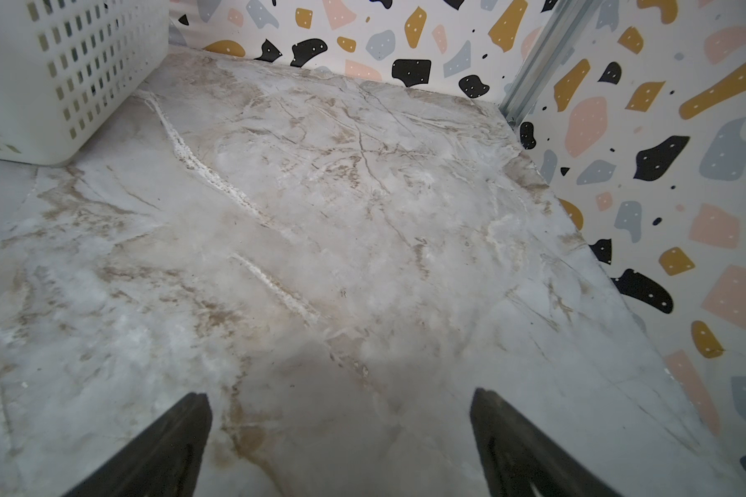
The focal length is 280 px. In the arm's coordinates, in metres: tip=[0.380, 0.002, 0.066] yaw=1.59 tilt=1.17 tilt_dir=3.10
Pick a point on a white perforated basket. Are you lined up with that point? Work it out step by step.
White perforated basket: at (48, 61)
Spot straight below the gripper: (326, 433)
Offset right in the image: about -0.173 m
Offset up in the image: about 0.151 m
Image right, in the arm's axes = (cos(yaw), sin(yaw)) = (cos(1.59), sin(1.59)) = (-0.019, 1.000)
Image up, in the arm's axes = (-sin(yaw), cos(yaw)) = (-1.000, -0.019)
Move = offset right * image right + offset up * image up = -0.173 * (-0.019, 1.000) + 0.151 * (-1.000, -0.019) = (-0.148, -0.176) m
Goal = tip + move = (0.380, 0.002) + (-0.148, -0.176) = (0.232, -0.174) m
Length of the move = sqrt((-0.148)^2 + (-0.176)^2) = 0.230 m
Lined up (within 0.02 m)? 0.230 >= 0.02, so no
